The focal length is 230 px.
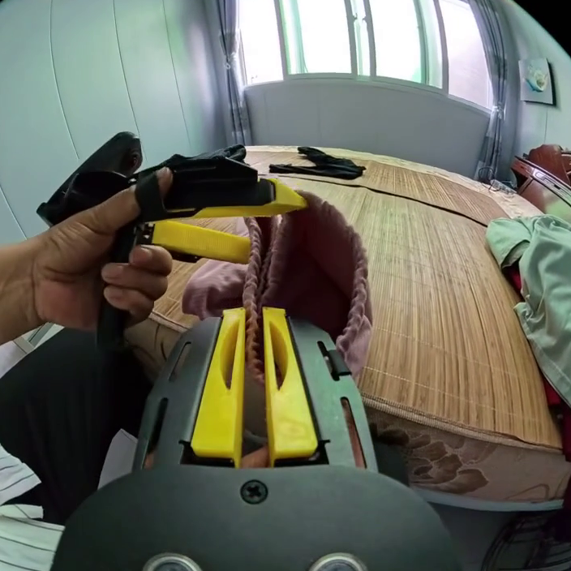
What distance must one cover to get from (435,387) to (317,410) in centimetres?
24.5

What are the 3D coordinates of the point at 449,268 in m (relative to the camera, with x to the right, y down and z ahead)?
(0.350, -0.047, 0.418)

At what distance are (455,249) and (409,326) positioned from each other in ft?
1.11

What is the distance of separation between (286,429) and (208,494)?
0.03 metres

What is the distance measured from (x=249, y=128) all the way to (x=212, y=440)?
9.209ft

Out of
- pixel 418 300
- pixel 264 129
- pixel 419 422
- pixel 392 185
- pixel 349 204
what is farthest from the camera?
pixel 264 129

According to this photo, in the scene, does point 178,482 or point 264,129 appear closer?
point 178,482

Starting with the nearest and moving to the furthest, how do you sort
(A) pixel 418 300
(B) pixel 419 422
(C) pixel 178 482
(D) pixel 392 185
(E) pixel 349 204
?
1. (C) pixel 178 482
2. (B) pixel 419 422
3. (A) pixel 418 300
4. (E) pixel 349 204
5. (D) pixel 392 185

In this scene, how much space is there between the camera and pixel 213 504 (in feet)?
0.11

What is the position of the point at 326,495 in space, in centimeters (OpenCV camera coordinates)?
(1.1, 4.8, 3.8)

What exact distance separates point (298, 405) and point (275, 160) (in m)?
1.35

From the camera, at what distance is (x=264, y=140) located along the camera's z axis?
225.6 centimetres

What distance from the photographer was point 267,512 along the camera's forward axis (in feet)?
0.11

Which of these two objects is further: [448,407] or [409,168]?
[409,168]

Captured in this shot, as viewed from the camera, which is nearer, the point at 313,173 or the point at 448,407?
the point at 448,407

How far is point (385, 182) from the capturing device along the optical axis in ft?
2.78

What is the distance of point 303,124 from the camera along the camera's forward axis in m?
2.05

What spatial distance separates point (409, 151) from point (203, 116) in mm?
2052

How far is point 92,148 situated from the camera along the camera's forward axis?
3.510ft

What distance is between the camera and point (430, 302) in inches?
13.25

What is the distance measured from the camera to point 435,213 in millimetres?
638

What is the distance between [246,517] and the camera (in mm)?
32

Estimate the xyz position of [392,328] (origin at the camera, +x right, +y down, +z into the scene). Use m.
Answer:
(0.150, 0.055, 0.295)
